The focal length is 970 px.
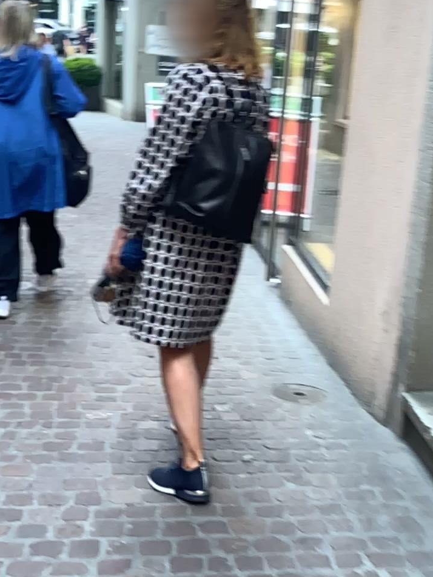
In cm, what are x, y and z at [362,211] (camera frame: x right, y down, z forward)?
(63, -33, 419)

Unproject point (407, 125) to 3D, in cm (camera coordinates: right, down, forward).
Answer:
(74, -63, 375)

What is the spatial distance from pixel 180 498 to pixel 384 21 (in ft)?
7.23

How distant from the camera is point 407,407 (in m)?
3.51

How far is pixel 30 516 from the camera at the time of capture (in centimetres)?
292

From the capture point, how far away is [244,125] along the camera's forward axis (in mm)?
2901

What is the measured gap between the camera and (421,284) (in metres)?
3.48

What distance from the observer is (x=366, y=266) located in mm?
4092

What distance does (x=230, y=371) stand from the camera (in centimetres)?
445

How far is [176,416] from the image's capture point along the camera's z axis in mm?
3069

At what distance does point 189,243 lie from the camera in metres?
2.94

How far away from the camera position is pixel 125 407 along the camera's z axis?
155 inches

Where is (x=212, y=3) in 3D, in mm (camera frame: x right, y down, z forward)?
(-11, -849, 2914)
